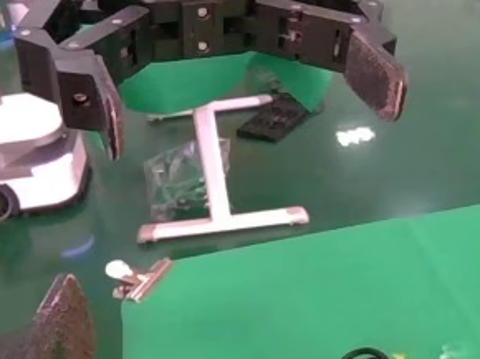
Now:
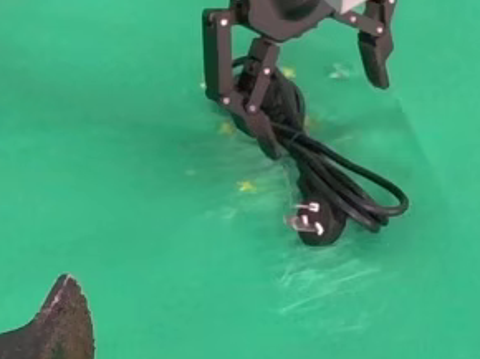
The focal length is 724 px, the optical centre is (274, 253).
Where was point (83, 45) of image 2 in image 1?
[214, 349]
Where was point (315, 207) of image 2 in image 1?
out of view
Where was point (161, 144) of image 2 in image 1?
out of view
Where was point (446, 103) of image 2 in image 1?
out of view
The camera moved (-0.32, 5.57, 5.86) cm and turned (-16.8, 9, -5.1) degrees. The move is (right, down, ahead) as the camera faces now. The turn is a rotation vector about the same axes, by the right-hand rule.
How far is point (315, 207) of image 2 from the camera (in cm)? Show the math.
In image 1: out of view, so can't triangulate
Estimated depth ~ 47.2 cm
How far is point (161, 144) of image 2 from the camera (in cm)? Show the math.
In image 1: out of view, so can't triangulate
Estimated depth ~ 53.0 cm
